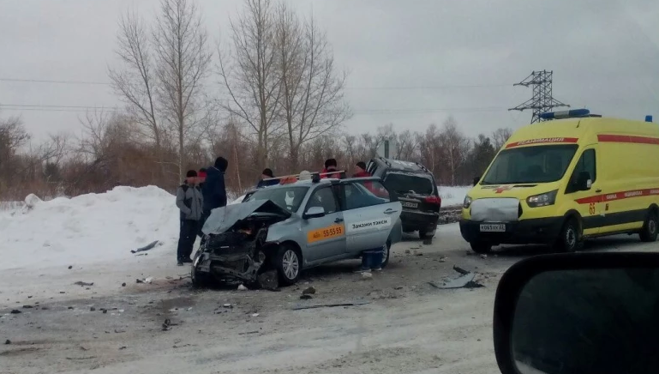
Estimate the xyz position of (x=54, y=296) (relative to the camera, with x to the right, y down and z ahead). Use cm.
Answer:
(-463, 184, 1129)

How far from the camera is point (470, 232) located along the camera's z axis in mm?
13946

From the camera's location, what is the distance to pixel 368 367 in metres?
6.24

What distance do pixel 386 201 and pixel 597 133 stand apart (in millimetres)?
4691

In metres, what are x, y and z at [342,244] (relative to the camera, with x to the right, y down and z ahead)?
(0.23, 1.06, 12.40)

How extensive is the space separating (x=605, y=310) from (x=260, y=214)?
917cm

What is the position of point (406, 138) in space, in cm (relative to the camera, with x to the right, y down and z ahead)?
(623, -391, 5529)

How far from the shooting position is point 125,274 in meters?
13.6

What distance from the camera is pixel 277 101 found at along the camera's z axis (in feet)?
113

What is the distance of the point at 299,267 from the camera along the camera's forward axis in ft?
38.3

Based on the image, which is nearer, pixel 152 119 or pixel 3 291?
pixel 3 291

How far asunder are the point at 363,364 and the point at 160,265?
928 cm

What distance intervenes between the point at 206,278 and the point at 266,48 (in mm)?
24119

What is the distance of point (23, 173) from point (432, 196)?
90.0 feet

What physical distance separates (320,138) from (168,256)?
20.9m

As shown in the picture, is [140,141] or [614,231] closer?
[614,231]

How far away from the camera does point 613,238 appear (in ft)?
56.7

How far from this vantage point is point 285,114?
34.8 m

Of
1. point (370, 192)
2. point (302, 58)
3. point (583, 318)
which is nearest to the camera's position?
point (583, 318)

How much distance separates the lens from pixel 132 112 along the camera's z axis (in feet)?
120

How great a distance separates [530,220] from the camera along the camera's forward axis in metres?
13.1

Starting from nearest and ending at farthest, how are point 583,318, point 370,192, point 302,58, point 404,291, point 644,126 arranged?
point 583,318
point 404,291
point 370,192
point 644,126
point 302,58
